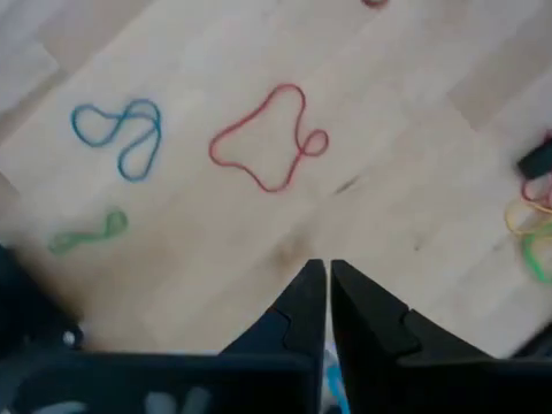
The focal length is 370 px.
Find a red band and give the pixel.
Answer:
[268,142]

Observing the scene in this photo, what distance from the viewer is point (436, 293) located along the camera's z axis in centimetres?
34.9

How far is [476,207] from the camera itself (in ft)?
1.133

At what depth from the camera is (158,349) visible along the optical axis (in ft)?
1.139

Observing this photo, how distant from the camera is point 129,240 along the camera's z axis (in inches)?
13.45

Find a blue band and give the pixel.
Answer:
[122, 117]

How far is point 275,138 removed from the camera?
0.339 m

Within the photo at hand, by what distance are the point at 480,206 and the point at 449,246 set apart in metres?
0.048

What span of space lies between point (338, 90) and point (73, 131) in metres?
0.243

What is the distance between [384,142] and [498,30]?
0.146 m

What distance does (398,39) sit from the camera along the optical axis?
336 mm

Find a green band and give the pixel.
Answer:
[115, 223]

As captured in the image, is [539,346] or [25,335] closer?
[25,335]

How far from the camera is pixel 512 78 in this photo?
0.340 metres

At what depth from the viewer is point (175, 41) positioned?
33.3cm

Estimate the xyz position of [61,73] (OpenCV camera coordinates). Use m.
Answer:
(-0.191, -0.120, 0.333)

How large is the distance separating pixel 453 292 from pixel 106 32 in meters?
0.398

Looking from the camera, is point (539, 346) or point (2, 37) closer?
point (2, 37)

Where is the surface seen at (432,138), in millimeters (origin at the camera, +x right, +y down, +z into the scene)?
(145, -63, 341)
